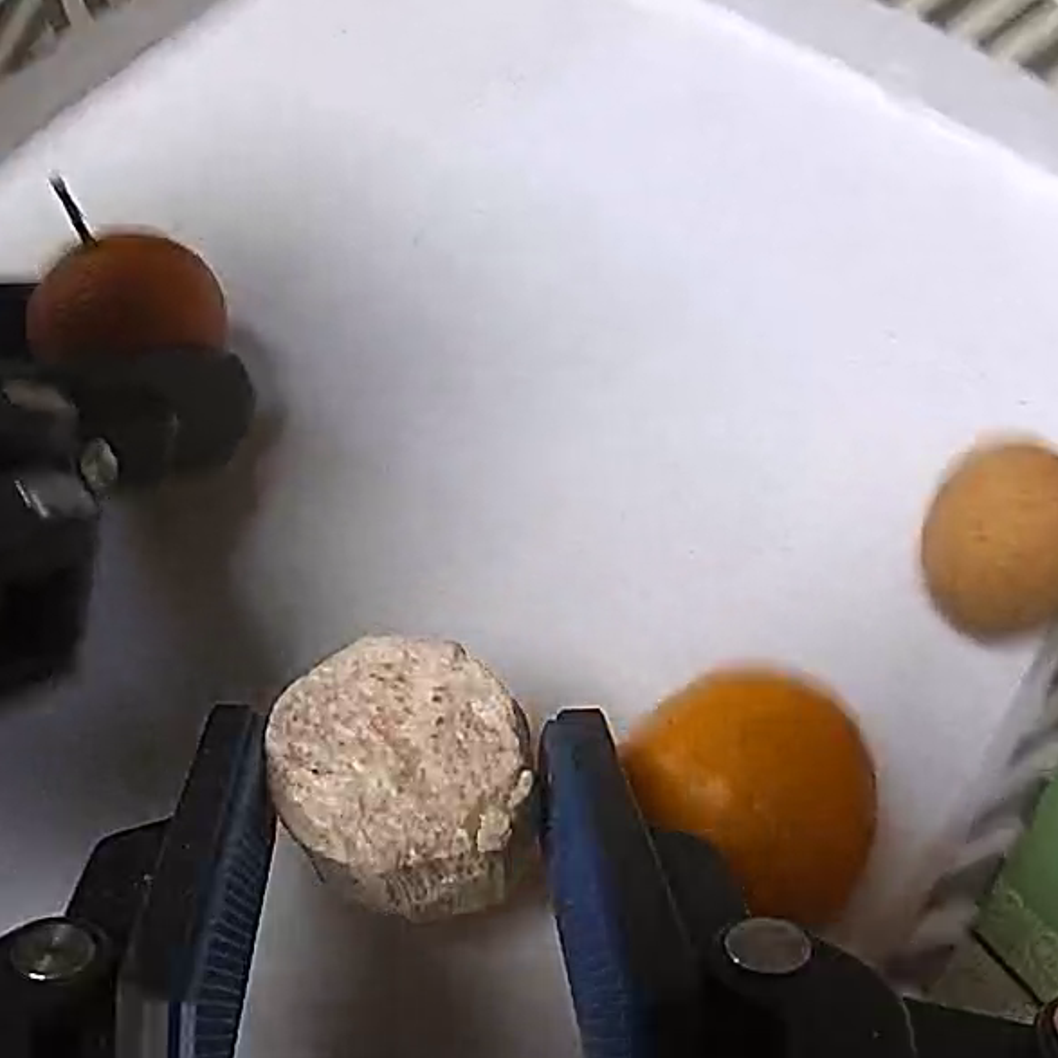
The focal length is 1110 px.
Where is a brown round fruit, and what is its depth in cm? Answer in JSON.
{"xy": [123, 292], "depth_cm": 15.6}
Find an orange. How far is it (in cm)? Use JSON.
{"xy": [754, 763], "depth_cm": 11.7}
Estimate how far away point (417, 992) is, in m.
0.13
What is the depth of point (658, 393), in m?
0.18
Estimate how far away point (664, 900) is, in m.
0.09
